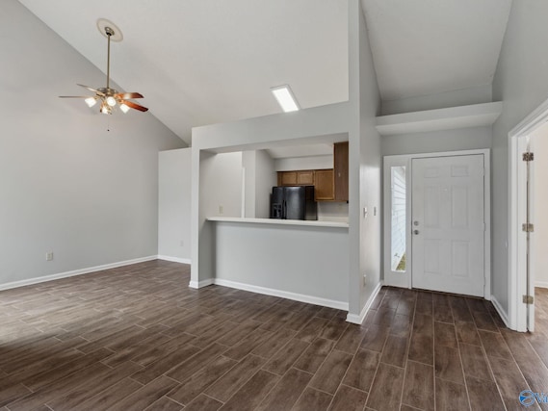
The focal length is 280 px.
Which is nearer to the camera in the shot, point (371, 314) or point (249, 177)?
point (371, 314)

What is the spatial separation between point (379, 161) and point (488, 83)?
173 cm

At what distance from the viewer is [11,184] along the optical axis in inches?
162

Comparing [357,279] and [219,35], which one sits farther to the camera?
[219,35]

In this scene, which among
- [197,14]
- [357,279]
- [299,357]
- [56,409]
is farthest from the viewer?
[197,14]

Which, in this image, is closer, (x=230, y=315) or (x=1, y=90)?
(x=230, y=315)

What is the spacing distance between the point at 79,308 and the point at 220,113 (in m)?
3.97

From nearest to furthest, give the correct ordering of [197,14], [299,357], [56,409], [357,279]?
[56,409] → [299,357] → [357,279] → [197,14]

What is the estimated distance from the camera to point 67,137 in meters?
4.78

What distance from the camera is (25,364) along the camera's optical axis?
2232 millimetres

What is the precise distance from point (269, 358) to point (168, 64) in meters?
4.71

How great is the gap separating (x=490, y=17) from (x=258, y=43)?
2.76 meters

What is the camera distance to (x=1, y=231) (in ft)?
13.2

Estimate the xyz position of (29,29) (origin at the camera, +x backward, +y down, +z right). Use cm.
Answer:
(-427, -273, -379)

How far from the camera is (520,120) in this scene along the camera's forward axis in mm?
2656

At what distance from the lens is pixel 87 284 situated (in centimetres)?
438

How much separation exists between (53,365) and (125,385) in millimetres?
756

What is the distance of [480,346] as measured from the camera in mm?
2581

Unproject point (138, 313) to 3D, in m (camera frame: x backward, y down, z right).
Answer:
(-3.28, 1.28, -1.61)

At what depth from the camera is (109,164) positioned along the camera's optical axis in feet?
17.7

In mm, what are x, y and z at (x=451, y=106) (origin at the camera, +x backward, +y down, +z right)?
(-4108, -1443, 2575)

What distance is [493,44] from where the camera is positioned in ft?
11.2

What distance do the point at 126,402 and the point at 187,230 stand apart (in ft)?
14.0
